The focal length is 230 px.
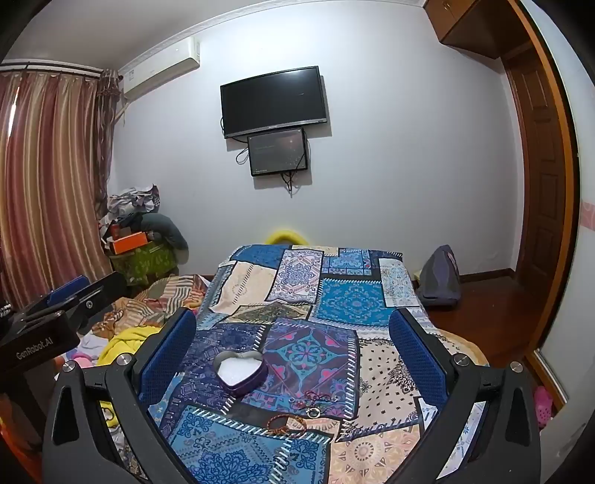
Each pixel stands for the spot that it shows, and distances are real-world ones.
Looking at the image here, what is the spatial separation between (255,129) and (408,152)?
108.1cm

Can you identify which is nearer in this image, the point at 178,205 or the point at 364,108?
the point at 364,108

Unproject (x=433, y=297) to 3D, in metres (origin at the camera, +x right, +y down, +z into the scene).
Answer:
(0.936, 0.333, 1.263)

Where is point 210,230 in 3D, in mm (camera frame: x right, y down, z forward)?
(-647, -127, 1794)

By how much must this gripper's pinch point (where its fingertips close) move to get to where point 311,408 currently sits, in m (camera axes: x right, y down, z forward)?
(0.034, 0.237, 0.187)

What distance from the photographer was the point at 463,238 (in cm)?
144.5

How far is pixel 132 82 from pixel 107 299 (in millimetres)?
2428

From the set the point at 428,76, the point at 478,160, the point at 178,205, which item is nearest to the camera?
the point at 428,76

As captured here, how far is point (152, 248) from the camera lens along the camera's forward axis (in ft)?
5.236

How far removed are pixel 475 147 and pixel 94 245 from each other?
3.158 meters

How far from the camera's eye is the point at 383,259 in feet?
2.882

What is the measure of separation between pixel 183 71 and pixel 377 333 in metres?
2.248

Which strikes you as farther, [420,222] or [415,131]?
[420,222]

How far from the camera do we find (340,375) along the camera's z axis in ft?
1.216

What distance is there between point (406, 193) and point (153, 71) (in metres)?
2.347

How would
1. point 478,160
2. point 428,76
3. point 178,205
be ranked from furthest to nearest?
1. point 178,205
2. point 478,160
3. point 428,76

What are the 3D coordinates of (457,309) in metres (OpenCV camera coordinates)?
(1.196, 0.448, 1.274)

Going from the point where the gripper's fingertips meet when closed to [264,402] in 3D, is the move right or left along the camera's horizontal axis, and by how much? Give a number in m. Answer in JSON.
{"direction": "left", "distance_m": 0.045}

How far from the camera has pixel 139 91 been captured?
1468 mm

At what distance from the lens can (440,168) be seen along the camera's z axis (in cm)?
133.7

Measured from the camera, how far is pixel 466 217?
1392 millimetres

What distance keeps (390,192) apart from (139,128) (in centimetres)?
226.3

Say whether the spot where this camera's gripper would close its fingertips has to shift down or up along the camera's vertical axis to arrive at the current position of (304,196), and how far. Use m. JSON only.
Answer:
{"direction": "up", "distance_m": 0.386}

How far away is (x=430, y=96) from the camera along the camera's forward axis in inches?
46.46

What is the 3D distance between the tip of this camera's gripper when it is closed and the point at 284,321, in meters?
0.439

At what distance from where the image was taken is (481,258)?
4.772 ft
